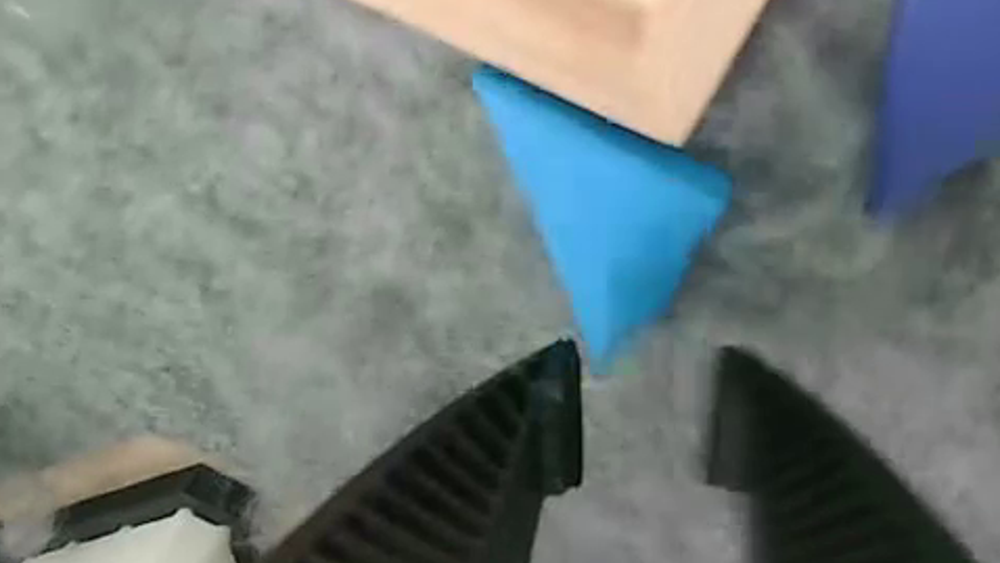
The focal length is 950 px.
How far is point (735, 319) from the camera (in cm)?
14.1
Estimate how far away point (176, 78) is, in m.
0.130
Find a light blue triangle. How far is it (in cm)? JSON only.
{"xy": [609, 214], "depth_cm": 12.4}
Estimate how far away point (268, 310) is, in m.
0.152
